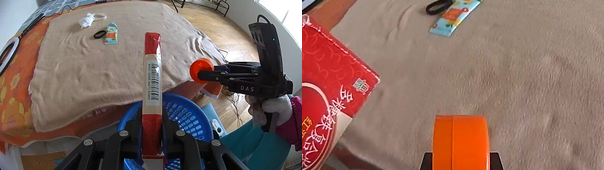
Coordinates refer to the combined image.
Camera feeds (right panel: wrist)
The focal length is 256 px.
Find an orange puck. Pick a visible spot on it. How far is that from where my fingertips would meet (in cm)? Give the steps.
Where the fingertips would meet: at (463, 164), depth ≈ 12.9 cm
Orange puck: at (461, 161), depth ≈ 10.1 cm
Forward = object depth - fingertip depth = 10.1 - 12.9 = -2.8 cm
Right of the fingertips ≈ -0.1 cm
Down from the fingertips ≈ -0.9 cm
Distance = √(forward² + right² + down²) = √((-2.8)² + (-0.1)² + (-0.9)²) = 2.9 cm
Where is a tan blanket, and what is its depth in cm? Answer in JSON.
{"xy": [591, 76], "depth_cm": 22.1}
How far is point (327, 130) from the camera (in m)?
0.150
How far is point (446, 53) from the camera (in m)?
0.291
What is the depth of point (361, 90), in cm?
16.2
